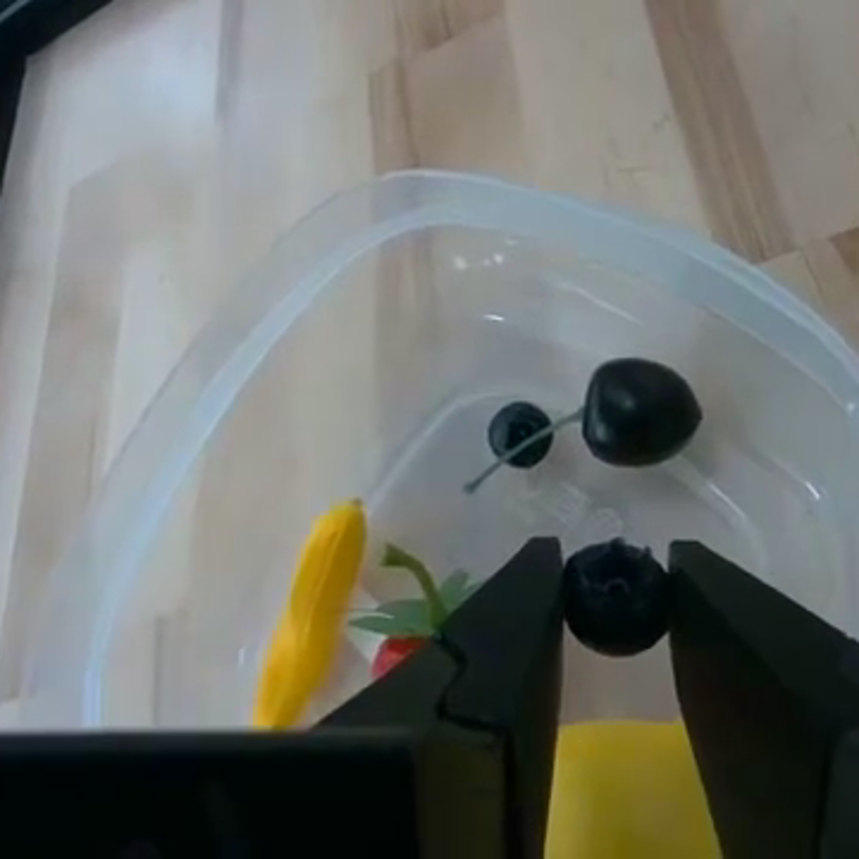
Which half of the photo could be discarded by mistake without losing the small round dark berry @ (616, 585), left or right? Answer: left
After exchanging the positions of the tupperware and the small round dark berry @ (616, 585), would the camera see the small round dark berry @ (616, 585) as the nearer of the two? Answer: no
If the robot shifts sideways to the camera's right, does it go toward or away from the small round dark berry @ (616, 585)? Answer: toward
If the robot must leave behind whichever item appears nearer the bottom of the photo, which of the tiny dark berry @ (521, 435) or the yellow lemon does it take? Answer: the tiny dark berry
If I poke the left side of the tupperware, as seen in the image, does it move closer to the dark stemmed cherry @ (640, 411)? Answer: yes
If you convert top-origin pixel y to y-up coordinates using y' = height - y, which has the smaller y', the yellow lemon or the tupperware? Answer: the yellow lemon
